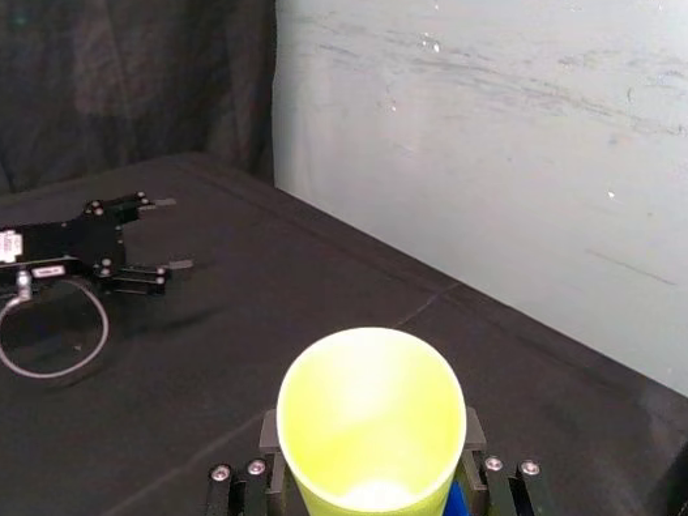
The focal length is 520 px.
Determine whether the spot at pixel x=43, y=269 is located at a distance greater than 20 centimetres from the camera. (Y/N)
Y
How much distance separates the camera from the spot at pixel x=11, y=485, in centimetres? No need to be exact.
Estimated at 35 centimetres.
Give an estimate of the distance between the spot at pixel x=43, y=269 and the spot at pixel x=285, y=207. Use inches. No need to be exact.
Looks like 14 inches.
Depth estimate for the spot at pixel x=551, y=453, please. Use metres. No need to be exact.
About 0.38 metres.
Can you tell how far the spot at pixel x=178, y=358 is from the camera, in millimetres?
Somewhere near 460 millimetres.
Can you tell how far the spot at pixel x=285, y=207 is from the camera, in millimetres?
723 millimetres from the camera.
